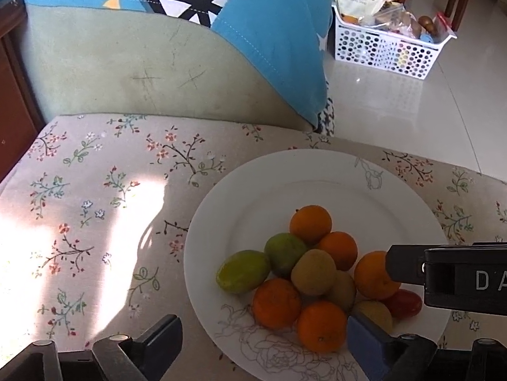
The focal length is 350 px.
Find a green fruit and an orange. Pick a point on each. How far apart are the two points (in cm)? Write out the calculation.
Green fruit: pixel (245, 270), depth ≈ 22.1 cm
Orange: pixel (320, 327), depth ≈ 20.5 cm
Difference across the image ≈ 5.7 cm
Depth difference = 22.1 − 20.5 = 1.6 cm
Distance = √(difference across the image² + depth difference²) = √(5.7² + 1.6²) = 5.9 cm
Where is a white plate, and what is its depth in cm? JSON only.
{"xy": [253, 202], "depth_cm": 27.8}
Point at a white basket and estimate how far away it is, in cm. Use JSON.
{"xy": [393, 52], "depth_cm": 100.9}
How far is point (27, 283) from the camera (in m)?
0.236
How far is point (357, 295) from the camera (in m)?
0.229
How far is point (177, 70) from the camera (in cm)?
29.4
